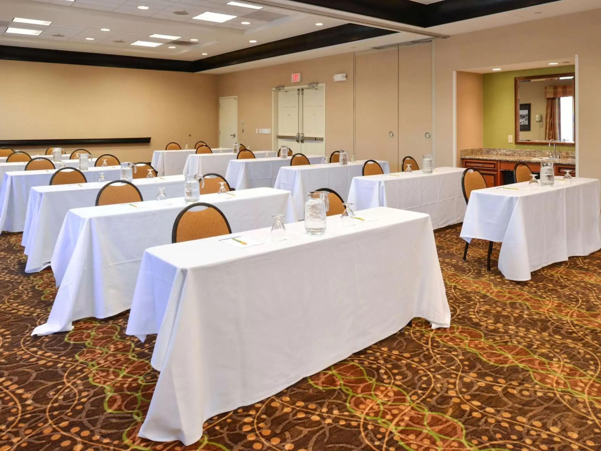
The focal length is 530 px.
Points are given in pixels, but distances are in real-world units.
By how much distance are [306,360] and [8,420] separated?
1589mm

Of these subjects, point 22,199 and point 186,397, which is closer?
point 186,397

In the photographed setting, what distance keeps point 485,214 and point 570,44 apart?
390cm

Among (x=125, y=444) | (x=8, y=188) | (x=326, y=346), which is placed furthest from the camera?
(x=8, y=188)

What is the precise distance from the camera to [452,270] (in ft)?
17.9

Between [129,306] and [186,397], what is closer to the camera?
[186,397]

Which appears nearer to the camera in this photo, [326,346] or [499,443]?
[499,443]

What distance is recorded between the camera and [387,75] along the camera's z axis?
34.9 ft

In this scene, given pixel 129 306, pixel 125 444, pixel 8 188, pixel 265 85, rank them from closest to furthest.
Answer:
pixel 125 444
pixel 129 306
pixel 8 188
pixel 265 85

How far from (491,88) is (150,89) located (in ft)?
31.7

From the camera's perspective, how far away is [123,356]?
11.3 ft

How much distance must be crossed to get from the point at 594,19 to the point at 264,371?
23.3ft

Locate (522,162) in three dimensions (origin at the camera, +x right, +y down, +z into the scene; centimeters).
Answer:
(336, -95, 811)

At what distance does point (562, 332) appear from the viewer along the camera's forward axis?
383 cm

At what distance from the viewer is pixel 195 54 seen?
14107 millimetres

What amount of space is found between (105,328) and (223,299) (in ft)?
5.64

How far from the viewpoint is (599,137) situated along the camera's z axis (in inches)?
294

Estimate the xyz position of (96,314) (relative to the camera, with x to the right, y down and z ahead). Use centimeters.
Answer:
(-158, 69, 407)

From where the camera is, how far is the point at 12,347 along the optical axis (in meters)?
3.59

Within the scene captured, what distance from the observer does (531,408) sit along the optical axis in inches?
110

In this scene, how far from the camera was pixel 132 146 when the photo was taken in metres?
15.2

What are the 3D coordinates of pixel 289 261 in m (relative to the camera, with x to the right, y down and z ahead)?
(-0.06, 0.20, 2.90)

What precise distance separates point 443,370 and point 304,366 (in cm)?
86
